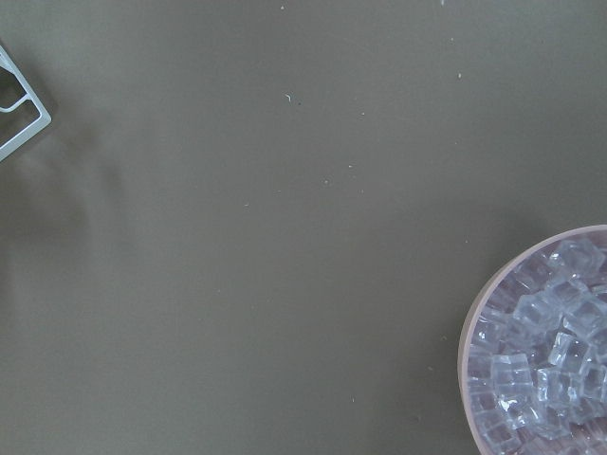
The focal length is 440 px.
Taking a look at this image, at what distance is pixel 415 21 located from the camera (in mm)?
399

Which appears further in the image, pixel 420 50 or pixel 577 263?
pixel 420 50

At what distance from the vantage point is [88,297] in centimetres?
39.6

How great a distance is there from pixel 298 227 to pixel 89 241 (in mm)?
190

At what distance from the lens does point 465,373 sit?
289 millimetres

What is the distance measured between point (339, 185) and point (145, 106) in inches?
7.60

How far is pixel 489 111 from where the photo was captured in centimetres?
38.9

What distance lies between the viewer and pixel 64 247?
401 mm

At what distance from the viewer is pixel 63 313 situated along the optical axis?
0.397 meters

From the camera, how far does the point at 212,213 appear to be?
1.299ft

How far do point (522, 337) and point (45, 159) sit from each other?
429mm

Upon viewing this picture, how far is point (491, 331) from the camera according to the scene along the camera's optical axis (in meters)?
0.303

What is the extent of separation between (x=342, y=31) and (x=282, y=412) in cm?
34.3

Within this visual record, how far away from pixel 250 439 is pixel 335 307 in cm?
13.4

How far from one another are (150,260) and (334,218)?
0.169 m

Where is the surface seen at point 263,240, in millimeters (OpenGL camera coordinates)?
(-36, -9, -391)

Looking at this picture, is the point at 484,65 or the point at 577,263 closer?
the point at 577,263

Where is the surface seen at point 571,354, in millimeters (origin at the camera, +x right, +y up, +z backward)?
(187, -88, -308)

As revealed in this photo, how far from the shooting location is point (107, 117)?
1.341 feet

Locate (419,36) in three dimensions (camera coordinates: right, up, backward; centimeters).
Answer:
(10.4, 17.5, -39.7)
